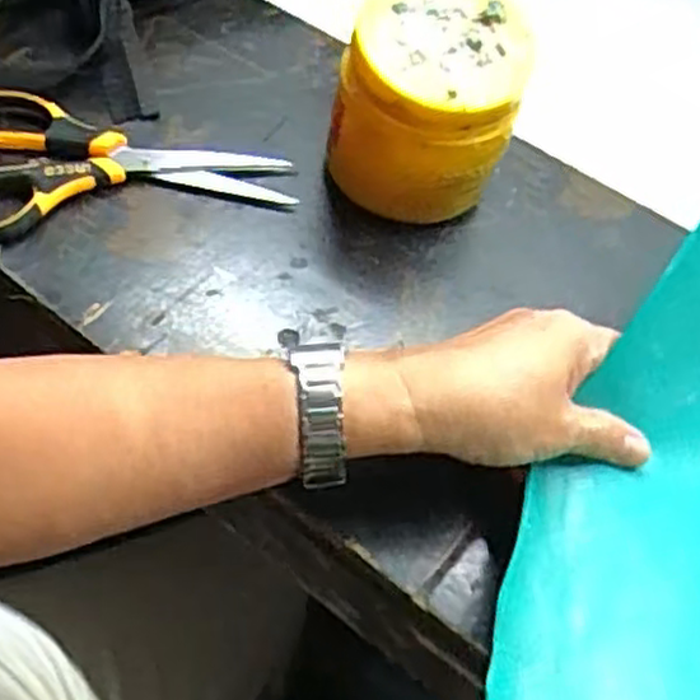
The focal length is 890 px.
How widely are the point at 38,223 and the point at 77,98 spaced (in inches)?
3.92

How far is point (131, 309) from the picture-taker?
43.7 cm

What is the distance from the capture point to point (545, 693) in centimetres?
34.5

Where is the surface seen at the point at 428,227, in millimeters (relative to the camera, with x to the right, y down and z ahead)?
(42, -68, 491)

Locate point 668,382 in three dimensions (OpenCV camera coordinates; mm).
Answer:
(143, 14, 419)

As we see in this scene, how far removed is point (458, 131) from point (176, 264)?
15.7cm

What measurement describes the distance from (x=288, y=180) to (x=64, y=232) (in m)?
0.127

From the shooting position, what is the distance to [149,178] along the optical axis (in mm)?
486

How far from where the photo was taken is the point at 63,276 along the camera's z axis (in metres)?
0.446

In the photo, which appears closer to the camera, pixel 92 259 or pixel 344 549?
pixel 344 549

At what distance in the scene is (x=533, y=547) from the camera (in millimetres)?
378

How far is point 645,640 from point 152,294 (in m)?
0.270

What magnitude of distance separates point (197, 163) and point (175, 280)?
3.15 inches

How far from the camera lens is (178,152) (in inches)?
19.34

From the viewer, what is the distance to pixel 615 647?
361mm

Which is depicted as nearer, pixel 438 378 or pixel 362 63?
pixel 438 378

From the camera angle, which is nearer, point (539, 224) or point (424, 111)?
point (424, 111)

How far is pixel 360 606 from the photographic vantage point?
0.414m

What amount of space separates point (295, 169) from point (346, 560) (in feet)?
0.725

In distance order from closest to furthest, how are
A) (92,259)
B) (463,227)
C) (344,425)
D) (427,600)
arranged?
(344,425) < (427,600) < (92,259) < (463,227)

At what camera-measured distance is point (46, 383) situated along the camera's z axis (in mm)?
341

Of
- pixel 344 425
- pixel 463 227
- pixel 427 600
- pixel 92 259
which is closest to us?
pixel 344 425

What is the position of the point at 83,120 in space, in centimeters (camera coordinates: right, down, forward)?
(-15.5, -13.4, 50.0)
